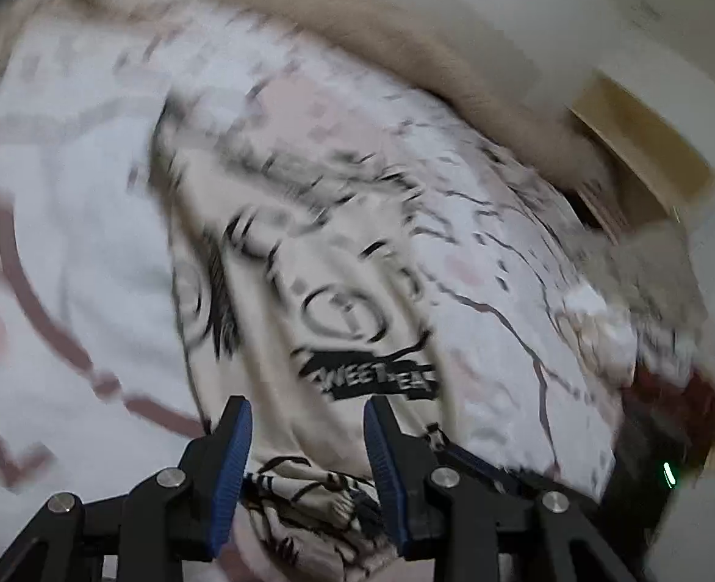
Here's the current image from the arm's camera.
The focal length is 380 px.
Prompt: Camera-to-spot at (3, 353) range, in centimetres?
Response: Somewhere near 10.2 centimetres.

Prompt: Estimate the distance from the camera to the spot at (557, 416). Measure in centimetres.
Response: It's roughly 35.2 centimetres from the lens.

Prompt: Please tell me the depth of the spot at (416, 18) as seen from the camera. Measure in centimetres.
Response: Maybe 93.4 centimetres.

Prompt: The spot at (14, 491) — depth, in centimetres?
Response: It's about 7.5 centimetres away.

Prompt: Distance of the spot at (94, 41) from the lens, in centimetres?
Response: I'd estimate 31.1 centimetres.

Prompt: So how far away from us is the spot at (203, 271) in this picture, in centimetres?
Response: Roughly 20.3 centimetres.

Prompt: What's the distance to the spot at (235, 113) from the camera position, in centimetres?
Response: Looks like 36.0 centimetres.

